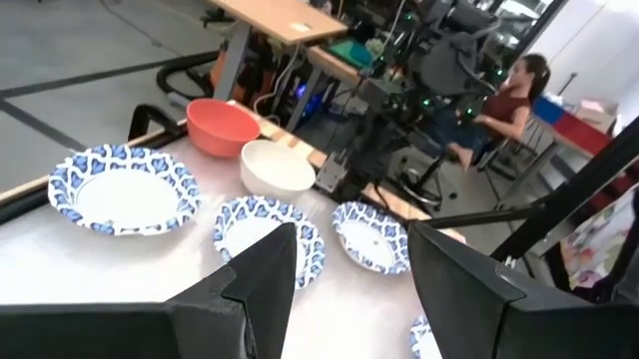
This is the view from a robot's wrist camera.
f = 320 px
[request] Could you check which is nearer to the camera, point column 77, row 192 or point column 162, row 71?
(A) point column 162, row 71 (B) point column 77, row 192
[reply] B
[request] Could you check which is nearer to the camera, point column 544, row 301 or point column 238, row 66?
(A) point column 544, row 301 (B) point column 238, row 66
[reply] A
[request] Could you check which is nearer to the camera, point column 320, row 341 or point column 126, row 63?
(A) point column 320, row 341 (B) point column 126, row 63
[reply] A
